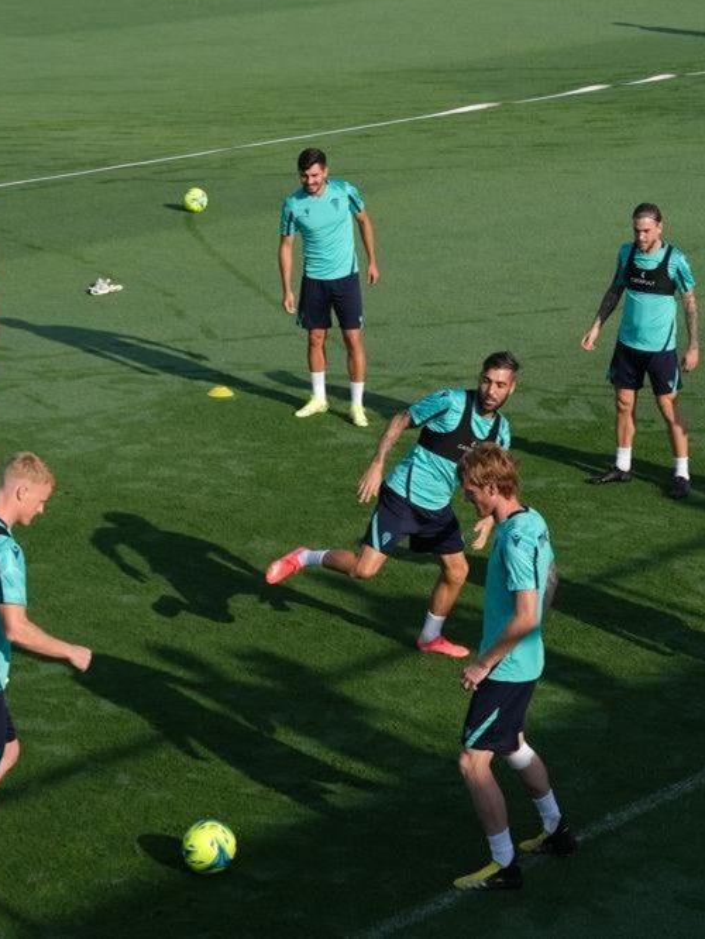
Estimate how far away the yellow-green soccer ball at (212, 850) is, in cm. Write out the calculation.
Edge pixels: (181, 846), (237, 847)
True size ≈ 26.6 cm
Size in the image = √((237 - 181)² + (847 - 846)²) = 56 px
Focal length ≈ 1990 px
Depth = focal length · true size / size in the image = 1990 · 26.6 / 56 = 945.2 cm
